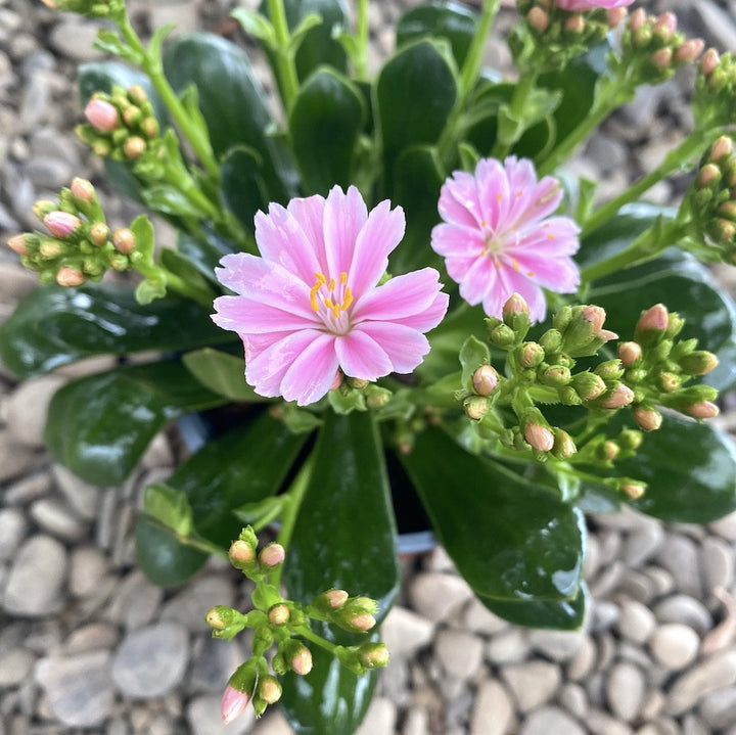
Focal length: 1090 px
Operator: Does the cluster of buds at x=284, y=629 stretch wider than 1 cm? (yes/no)
Robot: Yes
Operator: Can you tell me which is farther away, the large pink flower at x=325, y=296 or the gray pebble at x=151, y=660?
Robot: The gray pebble
Operator: how wide would u say the thick succulent leaf at x=497, y=523 is
Robot: About 2.4 cm
Operator: Give the depth of the glossy green leaf at x=345, y=517 relative to the camera.
Robot: About 23.7 cm
Operator: Does the width of the gray pebble at x=151, y=660 exceed 1 cm? (yes/no)
Robot: Yes
Operator: Is the large pink flower at x=325, y=296 more than 2 cm in width? (yes/no)
Robot: Yes
Operator: How wide does the glossy green leaf at x=345, y=517 measure?
Robot: About 2.0 cm
Operator: Quick one: is the pebble at x=78, y=687 under 5 cm wide? (yes/no)
Robot: Yes
